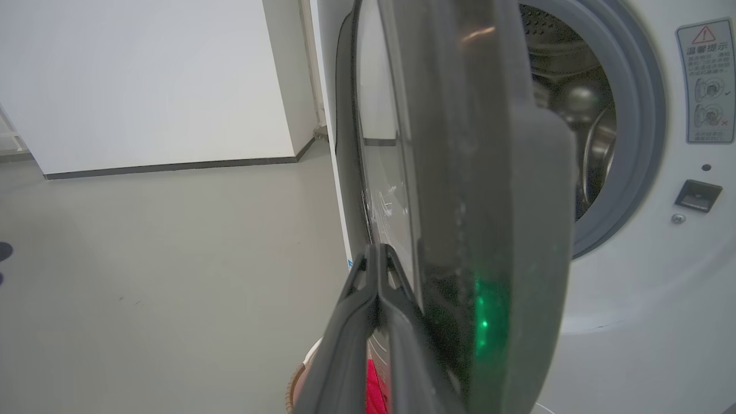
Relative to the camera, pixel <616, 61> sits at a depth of 19.8 centimetres.
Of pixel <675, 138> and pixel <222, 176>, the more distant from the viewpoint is pixel <222, 176>.
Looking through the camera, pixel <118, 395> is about 54.9 centimetres away.
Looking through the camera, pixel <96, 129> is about 179.0 centimetres away.
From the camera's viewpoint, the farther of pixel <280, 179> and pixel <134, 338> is pixel <280, 179>.
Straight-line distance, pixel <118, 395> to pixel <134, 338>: 15.2 centimetres.
